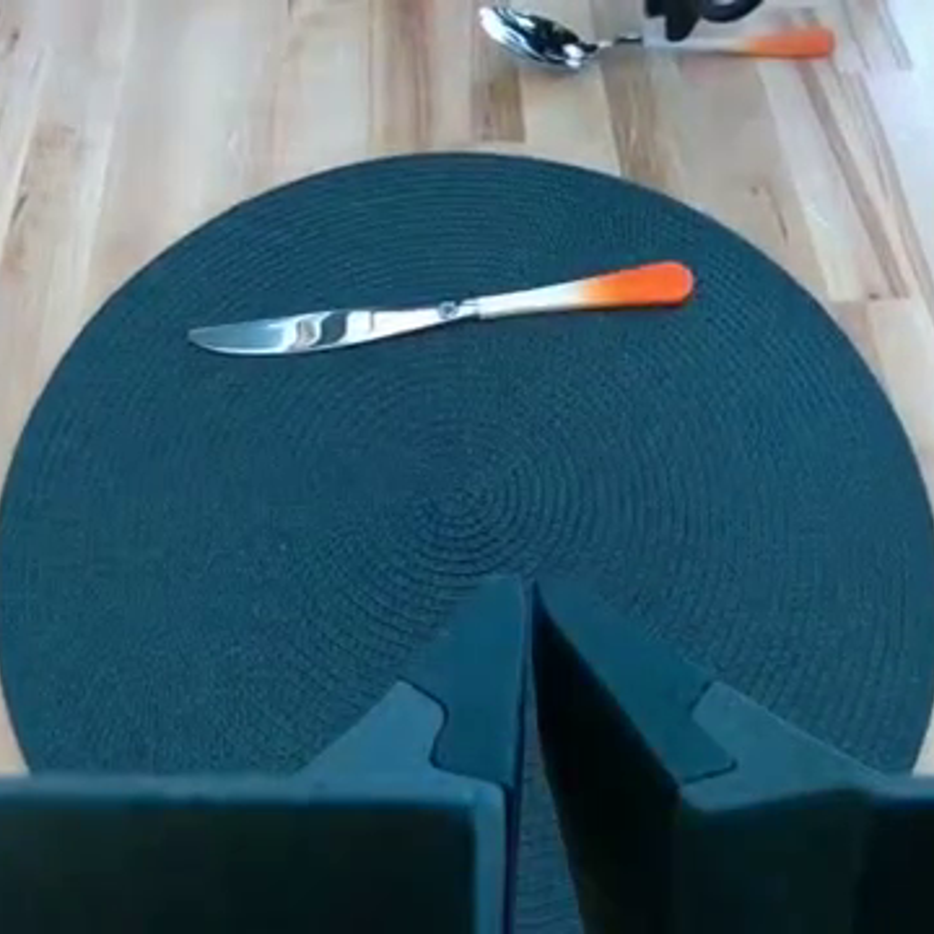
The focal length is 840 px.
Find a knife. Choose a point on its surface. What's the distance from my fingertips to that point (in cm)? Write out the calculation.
Where the fingertips would meet: at (538, 622), depth ≈ 11.0 cm
Knife: at (647, 286), depth ≈ 39.2 cm
Forward = object depth - fingertip depth = 39.2 - 11.0 = 28.2 cm
Right of the fingertips ≈ 7.7 cm
Down from the fingertips ≈ -10.7 cm
Straight-line distance = sqrt(forward^2 + right^2 + down^2) = sqrt(28.2^2 + 7.7^2 + (-10.7)^2) = 31.1 cm
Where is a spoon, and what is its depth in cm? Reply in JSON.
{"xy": [538, 42], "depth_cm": 46.1}
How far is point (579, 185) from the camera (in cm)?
42.3
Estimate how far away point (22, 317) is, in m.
0.394
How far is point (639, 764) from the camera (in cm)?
6.5
